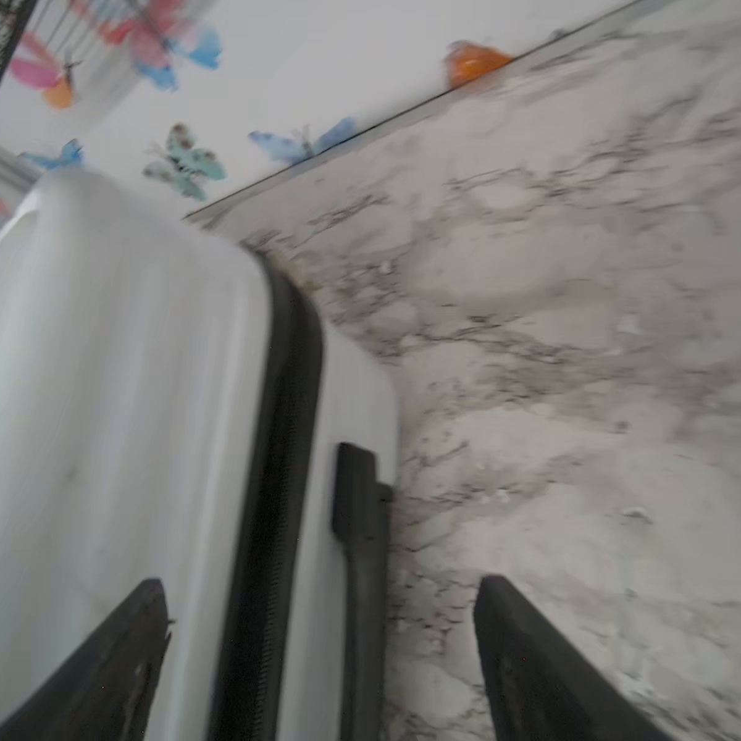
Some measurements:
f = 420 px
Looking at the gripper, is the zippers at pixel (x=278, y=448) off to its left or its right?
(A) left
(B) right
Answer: (A) left
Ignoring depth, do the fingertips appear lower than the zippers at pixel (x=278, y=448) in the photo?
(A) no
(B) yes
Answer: (B) yes
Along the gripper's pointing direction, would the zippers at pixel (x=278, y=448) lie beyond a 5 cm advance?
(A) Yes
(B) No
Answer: (A) Yes
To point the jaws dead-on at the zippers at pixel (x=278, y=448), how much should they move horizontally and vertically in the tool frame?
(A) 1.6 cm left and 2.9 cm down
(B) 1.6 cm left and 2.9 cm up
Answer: (A) 1.6 cm left and 2.9 cm down
